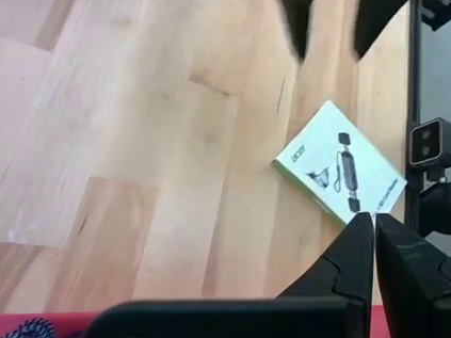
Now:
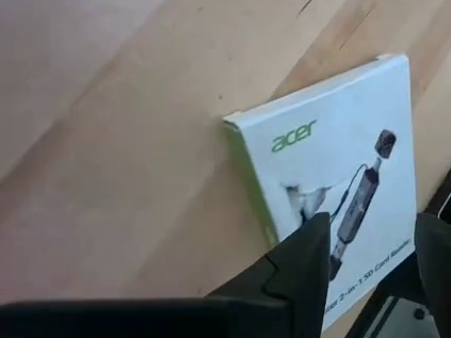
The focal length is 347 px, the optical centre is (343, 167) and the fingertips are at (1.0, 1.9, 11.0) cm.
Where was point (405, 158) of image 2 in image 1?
[361, 140]
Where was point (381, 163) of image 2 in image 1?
[347, 147]
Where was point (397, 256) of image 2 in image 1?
[394, 189]
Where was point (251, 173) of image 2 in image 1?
[292, 176]
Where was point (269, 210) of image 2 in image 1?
[309, 189]
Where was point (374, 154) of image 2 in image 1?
[341, 145]
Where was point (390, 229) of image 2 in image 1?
[378, 176]
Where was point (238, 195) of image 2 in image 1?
[294, 190]
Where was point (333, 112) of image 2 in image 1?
[309, 137]
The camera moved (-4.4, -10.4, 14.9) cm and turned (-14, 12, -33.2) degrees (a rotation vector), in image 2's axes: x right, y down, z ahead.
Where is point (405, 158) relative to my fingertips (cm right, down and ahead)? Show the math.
Same point in image 1: (361, 140)
Lens distortion: small
Corrected for the turn = (361, 140) rotated by (14, -12, 33.2) degrees = (328, 50)
Parallax in y = 50 - 158 = -108 px
Pixels from centre = 50 - 167 = -117 px
Depth = (focal length * move down - pixels from centre * move ahead) / parallax = (347 * (-10.4) - (-117) * 14.9) / (-108) = (-3608.8 - (-1743.3)) / (-108) = -1865.5 / (-108) = 17.3 cm
Right of the camera = (x - centre x) * depth / focal length = (405 - 343) * 17.3 / 347 = 3.1 cm
Down from the camera = (y - centre y) * depth / focal length = (158 - 167) * 17.3 / 347 = -0.4 cm
From the fingertips = (right, down, depth) - fingertips = (3.1, -0.4, 17.3) - (1.0, 1.9, 11.0) = (2.1, -2.3, 6.3) cm
Between the fingers? no
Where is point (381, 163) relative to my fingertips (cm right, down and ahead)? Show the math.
Same point in image 1: (347, 147)
Lens distortion: small
Corrected for the turn = (347, 147) rotated by (14, -12, 33.2) degrees = (312, 47)
Parallax in y = 47 - 163 = -116 px
Pixels from centre = 47 - 167 = -120 px
Depth = (focal length * move down - pixels from centre * move ahead) / parallax = (347 * (-10.4) - (-120) * 14.9) / (-116) = (-3608.8 - (-1788)) / (-116) = -1820.8 / (-116) = 15.7 cm
Right of the camera = (x - centre x) * depth / focal length = (381 - 343) * 15.7 / 347 = 1.7 cm
Down from the camera = (y - centre y) * depth / focal length = (163 - 167) * 15.7 / 347 = -0.2 cm
From the fingertips = (right, down, depth) - fingertips = (1.7, -0.2, 15.7) - (1.0, 1.9, 11.0) = (0.7, -2.1, 4.7) cm
Between the fingers? no
